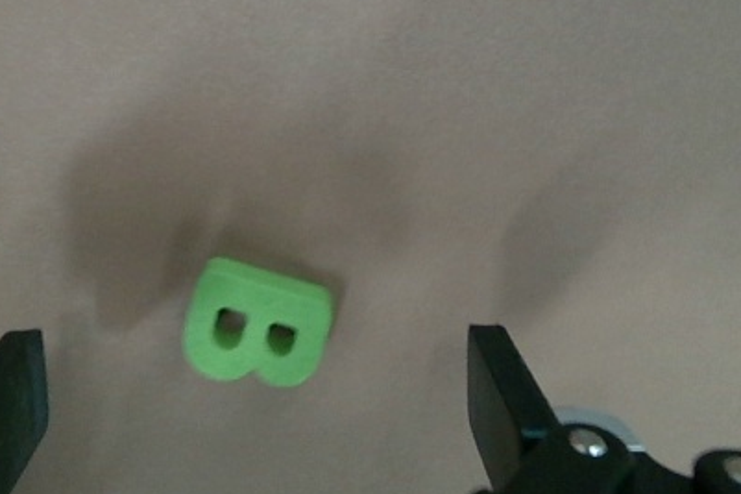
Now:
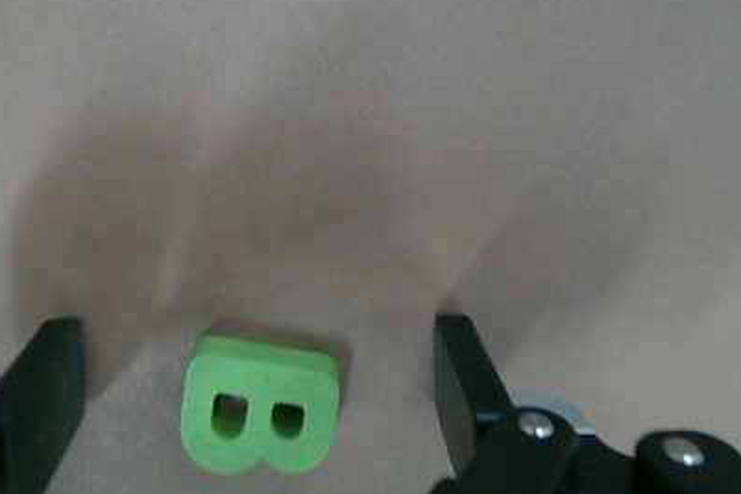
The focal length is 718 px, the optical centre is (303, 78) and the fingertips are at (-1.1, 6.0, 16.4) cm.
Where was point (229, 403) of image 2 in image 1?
[231, 318]
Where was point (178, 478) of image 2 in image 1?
[175, 378]
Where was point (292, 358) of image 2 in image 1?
[292, 285]
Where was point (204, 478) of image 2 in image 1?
[199, 381]
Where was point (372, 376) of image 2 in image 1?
[363, 309]
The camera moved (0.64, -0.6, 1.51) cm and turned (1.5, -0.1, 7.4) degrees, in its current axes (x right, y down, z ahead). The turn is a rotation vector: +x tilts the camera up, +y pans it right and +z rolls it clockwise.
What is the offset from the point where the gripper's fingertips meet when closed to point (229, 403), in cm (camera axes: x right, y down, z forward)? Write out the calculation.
Match in image 1: (231, 318)
Lens distortion: small
Corrected for the turn = (231, 318) rotated by (-1.5, 0.1, -7.4) degrees = (265, 346)
Disparity in y = 346 − 403 = -57 px
Pixels from centre = 346 − 78 = 268 px
Depth = (focal length × move down − pixels from centre × move ahead) ÷ disparity = (718 × (-0.6) − 268 × 1.51) ÷ (-57) = (-430.8 − 404.68) ÷ (-57) = -835.48 ÷ (-57) = 14.7 cm
Right of the camera = (x − centre x) × depth ÷ focal length = (229 − 303) × 14.7 ÷ 718 = -1.5 cm
Down from the camera = (y − centre y) × depth ÷ focal length = (403 − 78) × 14.7 ÷ 718 = 6.7 cm
Offset = (right, down, depth) − fingertips = (-1.5, 6.7, 14.7) − (-1.1, 6.0, 16.4) = (-0.4, 0.7, -1.7) cm
Would the fingertips close on that exact spot? yes
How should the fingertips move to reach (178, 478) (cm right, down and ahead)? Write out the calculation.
Match in image 1: (175, 378)
Lens distortion: small
Corrected for the turn = (175, 378) rotated by (-1.5, 0.1, -7.4) degrees = (216, 414)
Disparity in y = 414 − 478 = -64 px
Pixels from centre = 414 − 78 = 336 px
Depth = (focal length × move down − pixels from centre × move ahead) ÷ disparity = (718 × (-0.6) − 336 × 1.51) ÷ (-64) = (-430.8 − 507.36) ÷ (-64) = -938.16 ÷ (-64) = 14.7 cm
Right of the camera = (x − centre x) × depth ÷ focal length = (178 − 303) × 14.7 ÷ 718 = -2.6 cm
Down from the camera = (y − centre y) × depth ÷ focal length = (478 − 78) × 14.7 ÷ 718 = 8.2 cm
Offset = (right, down, depth) − fingertips = (-2.6, 8.2, 14.7) − (-1.1, 6.0, 16.4) = (-1.5, 2.2, -1.7) cm
Would the fingertips close on that exact spot? no
